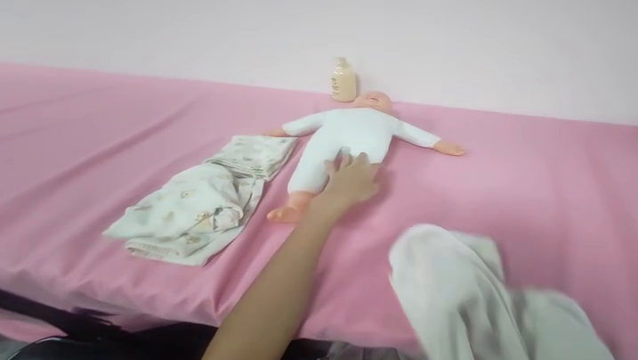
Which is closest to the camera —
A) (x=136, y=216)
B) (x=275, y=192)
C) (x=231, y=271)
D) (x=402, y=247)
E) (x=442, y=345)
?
(x=442, y=345)

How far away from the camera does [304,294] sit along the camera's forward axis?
0.34m

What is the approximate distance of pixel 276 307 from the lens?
1.032ft

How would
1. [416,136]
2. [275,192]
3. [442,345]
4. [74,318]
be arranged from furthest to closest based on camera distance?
[74,318] → [416,136] → [275,192] → [442,345]

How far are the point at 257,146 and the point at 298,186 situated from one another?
203mm

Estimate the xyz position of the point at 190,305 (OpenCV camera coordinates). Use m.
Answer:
(-0.129, 0.175, 0.387)

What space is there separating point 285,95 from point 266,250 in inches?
28.99

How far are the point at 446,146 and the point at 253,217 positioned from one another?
0.42 m

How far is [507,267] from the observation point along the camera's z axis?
33.1 cm

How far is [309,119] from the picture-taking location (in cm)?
68.3

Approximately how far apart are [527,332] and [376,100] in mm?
605

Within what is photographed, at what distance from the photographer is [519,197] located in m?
0.44

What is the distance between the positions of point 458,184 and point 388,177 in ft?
0.45

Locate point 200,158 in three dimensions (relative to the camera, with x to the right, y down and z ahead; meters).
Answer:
(-0.228, -0.064, 0.661)

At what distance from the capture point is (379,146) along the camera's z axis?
53.8 cm

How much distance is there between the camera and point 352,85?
0.84 metres

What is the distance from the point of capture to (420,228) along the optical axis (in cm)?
39.2

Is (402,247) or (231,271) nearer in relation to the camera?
(402,247)

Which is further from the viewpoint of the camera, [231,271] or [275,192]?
[275,192]

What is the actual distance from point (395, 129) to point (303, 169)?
243 mm

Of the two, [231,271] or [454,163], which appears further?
[454,163]

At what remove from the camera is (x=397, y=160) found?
573 millimetres

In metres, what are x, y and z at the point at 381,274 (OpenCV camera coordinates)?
(0.077, 0.148, 0.349)
